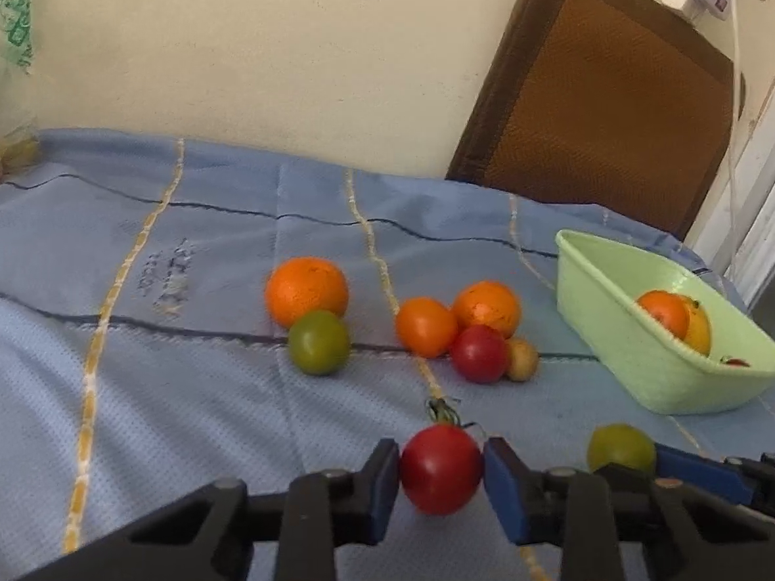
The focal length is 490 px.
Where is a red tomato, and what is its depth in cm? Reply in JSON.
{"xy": [439, 469], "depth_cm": 14.2}
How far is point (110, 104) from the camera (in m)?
0.31
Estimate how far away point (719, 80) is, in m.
0.48
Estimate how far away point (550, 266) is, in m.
0.44
